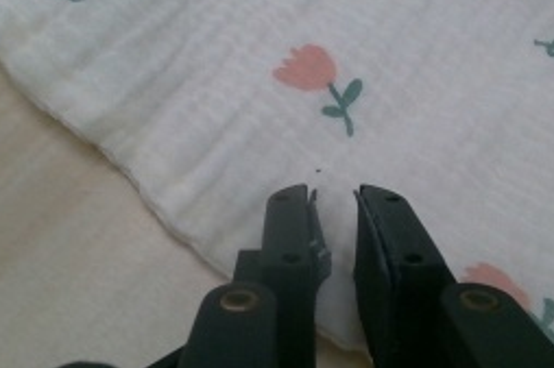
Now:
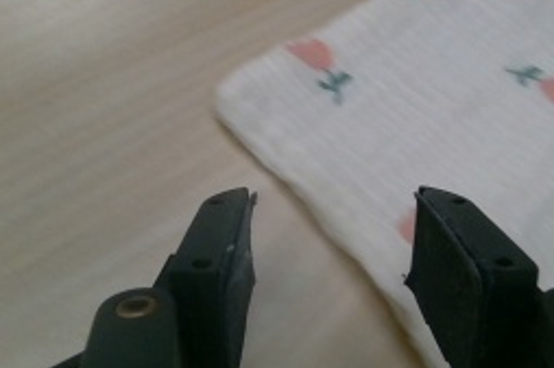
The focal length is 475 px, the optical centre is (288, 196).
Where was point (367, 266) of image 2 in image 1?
[41, 81]
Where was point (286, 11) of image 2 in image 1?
out of view
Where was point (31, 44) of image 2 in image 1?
out of view
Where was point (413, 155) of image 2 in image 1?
out of view
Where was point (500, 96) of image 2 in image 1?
out of view
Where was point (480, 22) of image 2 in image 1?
out of view
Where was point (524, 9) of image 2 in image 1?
out of view
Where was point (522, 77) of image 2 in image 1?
out of view
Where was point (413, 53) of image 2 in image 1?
out of view
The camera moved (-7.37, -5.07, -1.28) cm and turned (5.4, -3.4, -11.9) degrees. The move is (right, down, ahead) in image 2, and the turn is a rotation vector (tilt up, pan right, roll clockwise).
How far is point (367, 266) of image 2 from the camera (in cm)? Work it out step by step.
Match in image 1: (41, 81)
Lens distortion: small
Without the rotation = (41, 81) rotated by (-5.4, 3.4, 11.9) degrees = (103, 87)
Shift in x = 103 − 367 = -264 px
Pixels from centre = 103 − 288 = -185 px
Depth = (focal length × move right − pixels from centre × move ahead) / shift = (475 × (-7.37) − (-185) × (-1.28)) / (-264) = (-3500.75 − 236.8) / (-264) = -3737.55 / (-264) = 14.2 cm
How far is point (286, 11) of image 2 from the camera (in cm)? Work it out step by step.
Match in image 1: out of view, so can't triangulate
Depth by eye ≈ 18.2 cm
